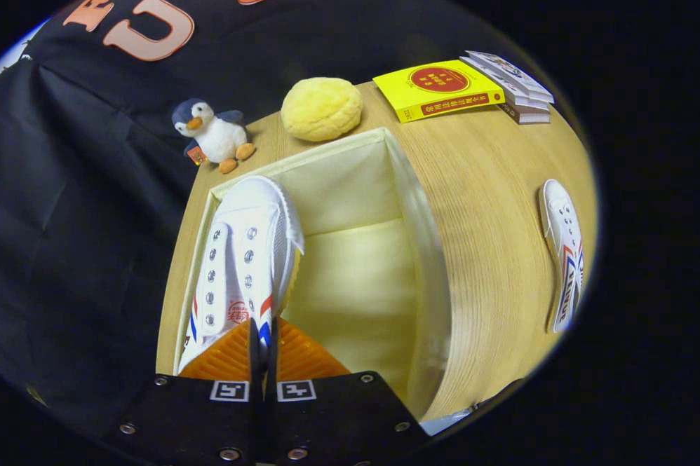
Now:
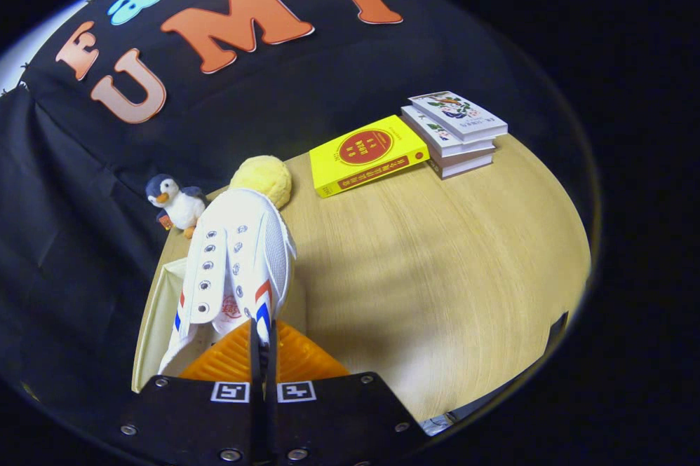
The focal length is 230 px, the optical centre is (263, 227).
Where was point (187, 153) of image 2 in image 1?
[219, 85]
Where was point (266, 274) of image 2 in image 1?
moved
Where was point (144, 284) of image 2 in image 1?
[168, 237]
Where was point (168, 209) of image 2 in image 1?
[200, 138]
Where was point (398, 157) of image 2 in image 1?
[479, 93]
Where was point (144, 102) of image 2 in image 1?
[167, 37]
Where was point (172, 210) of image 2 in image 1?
[205, 139]
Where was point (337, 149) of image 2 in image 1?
[408, 78]
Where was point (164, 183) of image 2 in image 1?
[196, 106]
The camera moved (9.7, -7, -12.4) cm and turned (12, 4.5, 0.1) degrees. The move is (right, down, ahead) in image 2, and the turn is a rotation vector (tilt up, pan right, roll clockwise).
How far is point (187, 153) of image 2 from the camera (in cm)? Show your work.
Match in image 1: (219, 85)
Lens distortion: too large to triangulate
Depth: about 83.7 cm
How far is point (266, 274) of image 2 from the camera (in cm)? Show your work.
Match in image 1: it moved, so can't triangulate
Depth: about 14.4 cm
